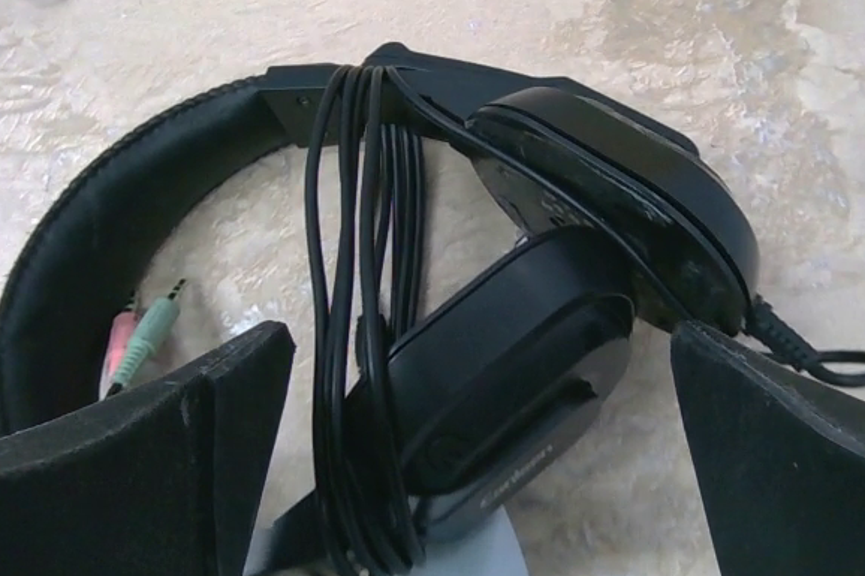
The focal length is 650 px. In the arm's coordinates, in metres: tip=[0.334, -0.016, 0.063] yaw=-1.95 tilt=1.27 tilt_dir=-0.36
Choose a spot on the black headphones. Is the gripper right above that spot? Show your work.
Black headphones: pixel (490, 373)
Where the gripper would land: (479, 334)
Gap right in the image ≈ 0.002 m
Gap up in the image ≈ -0.011 m
Image right, in the arm's axes = (cos(yaw), sin(yaw)) = (cos(-1.95), sin(-1.95)) = (-0.370, -0.929)
Image up, in the arm's axes = (-sin(yaw), cos(yaw)) = (0.929, -0.370)
Move = gap right × image right + gap up × image up = 0.002 × (-0.370, -0.929) + (-0.011) × (0.929, -0.370) = (-0.011, 0.002) m
New position = tip + move = (0.334, -0.016) + (-0.011, 0.002) = (0.323, -0.014) m
Length of the move = √((-0.011)² + 0.002²) = 0.011 m
Lined up (within 0.02 m)? 0.011 < 0.02, so yes
